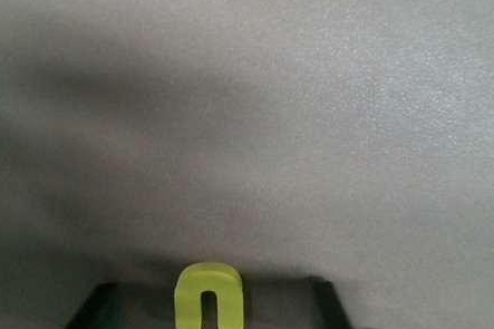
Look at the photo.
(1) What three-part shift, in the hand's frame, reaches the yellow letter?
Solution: 0.003 m right, 0.016 m up and 0.021 m back
